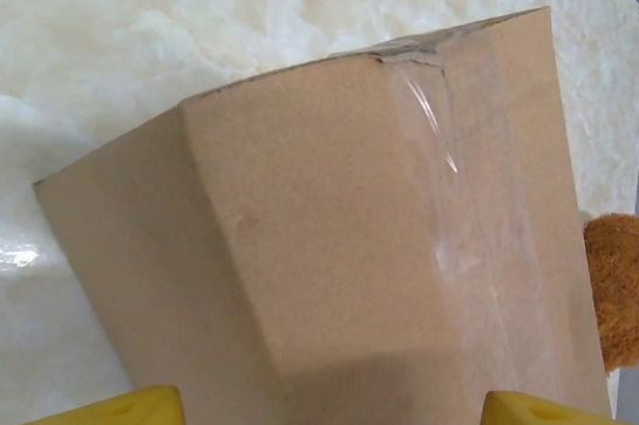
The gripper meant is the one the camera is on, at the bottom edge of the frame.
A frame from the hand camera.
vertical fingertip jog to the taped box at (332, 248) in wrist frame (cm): up: 3
